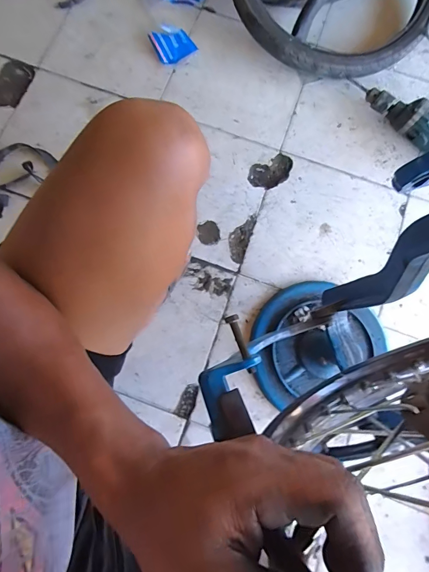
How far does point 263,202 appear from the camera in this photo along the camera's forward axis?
0.75 m

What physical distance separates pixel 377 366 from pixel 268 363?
10.01 inches

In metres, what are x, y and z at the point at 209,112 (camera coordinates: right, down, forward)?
(-0.011, -0.400, 0.752)

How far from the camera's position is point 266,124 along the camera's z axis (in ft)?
2.51

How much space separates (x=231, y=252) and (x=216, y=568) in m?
0.59

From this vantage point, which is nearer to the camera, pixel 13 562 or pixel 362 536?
pixel 362 536

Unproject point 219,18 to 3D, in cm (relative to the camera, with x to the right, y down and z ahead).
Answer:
(1.2, -65.5, 78.2)

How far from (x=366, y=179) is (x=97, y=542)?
789 mm

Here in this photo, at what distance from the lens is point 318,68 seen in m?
0.76

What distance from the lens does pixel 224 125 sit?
0.76 metres

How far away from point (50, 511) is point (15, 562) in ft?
0.18

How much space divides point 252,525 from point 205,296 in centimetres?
55.0

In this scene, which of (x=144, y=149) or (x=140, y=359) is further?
(x=140, y=359)

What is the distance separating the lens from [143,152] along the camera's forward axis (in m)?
0.26

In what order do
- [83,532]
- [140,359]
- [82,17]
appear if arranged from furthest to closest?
[82,17] → [140,359] → [83,532]

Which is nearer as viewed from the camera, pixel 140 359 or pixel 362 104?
pixel 140 359

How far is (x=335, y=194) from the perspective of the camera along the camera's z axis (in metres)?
0.76

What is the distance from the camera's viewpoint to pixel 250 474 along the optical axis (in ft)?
0.59

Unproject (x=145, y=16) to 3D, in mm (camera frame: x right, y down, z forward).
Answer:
(-175, -688, 805)

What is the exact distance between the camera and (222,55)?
0.78m

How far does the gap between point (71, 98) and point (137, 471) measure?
0.81 meters

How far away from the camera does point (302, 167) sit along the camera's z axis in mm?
765

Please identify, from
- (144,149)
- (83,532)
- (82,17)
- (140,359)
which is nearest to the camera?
(144,149)
